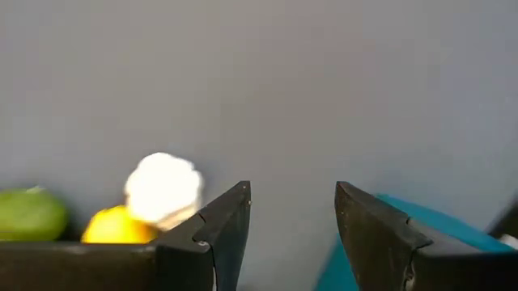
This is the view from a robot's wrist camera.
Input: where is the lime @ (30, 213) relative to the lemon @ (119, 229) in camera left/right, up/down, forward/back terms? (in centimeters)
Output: Left 6.2 cm, up 1.5 cm and back 1.0 cm
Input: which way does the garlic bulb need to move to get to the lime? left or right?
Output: Left
